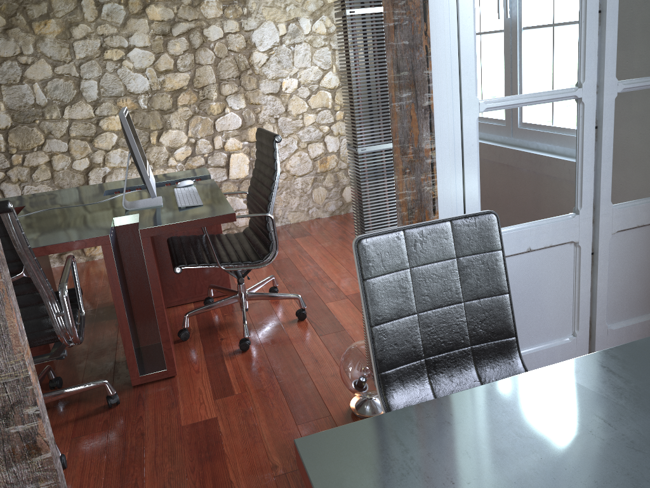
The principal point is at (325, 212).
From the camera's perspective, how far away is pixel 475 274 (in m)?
1.54

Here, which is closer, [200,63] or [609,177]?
[609,177]

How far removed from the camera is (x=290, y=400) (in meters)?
2.36

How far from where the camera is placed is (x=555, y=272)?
2089 millimetres

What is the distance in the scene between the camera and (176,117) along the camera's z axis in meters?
4.38

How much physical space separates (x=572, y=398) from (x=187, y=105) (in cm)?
380

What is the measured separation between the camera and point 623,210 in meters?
2.09

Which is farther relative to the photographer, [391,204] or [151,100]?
[151,100]

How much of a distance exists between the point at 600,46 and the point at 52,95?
3654mm

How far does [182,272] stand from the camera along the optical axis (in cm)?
338

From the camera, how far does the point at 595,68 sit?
1914 mm

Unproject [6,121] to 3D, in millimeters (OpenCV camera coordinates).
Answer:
(-2288, -657, 4039)

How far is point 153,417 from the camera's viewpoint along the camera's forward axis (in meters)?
2.34

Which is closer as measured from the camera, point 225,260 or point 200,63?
point 225,260

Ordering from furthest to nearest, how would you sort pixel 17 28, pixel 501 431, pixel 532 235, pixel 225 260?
pixel 17 28
pixel 225 260
pixel 532 235
pixel 501 431

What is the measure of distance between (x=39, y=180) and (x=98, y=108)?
0.69m

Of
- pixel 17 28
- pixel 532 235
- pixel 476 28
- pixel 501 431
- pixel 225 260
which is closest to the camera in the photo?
pixel 501 431

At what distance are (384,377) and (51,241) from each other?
163cm

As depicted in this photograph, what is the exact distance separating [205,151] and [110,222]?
1.99 metres

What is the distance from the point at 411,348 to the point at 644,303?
1310mm

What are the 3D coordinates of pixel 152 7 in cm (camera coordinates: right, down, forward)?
(-127, -151, 414)

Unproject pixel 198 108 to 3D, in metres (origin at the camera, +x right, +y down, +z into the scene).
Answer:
(-0.99, -0.82, 4.42)

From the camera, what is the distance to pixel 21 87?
13.2ft
